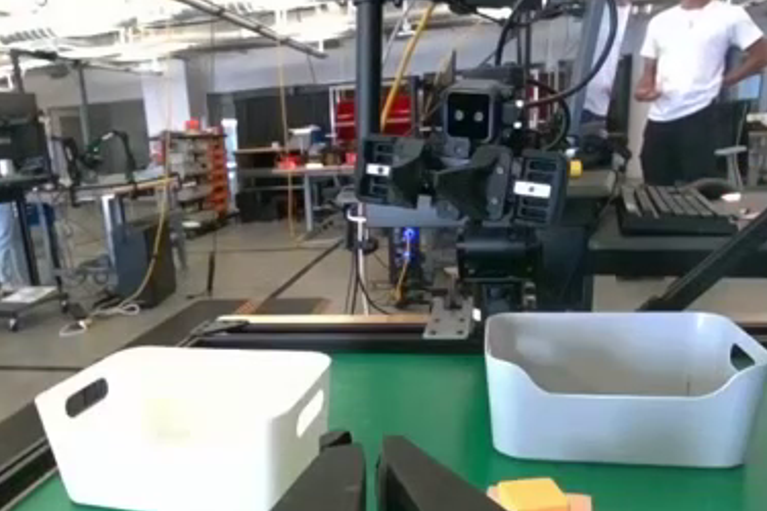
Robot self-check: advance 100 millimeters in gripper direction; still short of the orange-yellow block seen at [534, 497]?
yes
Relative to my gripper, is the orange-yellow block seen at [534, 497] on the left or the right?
right
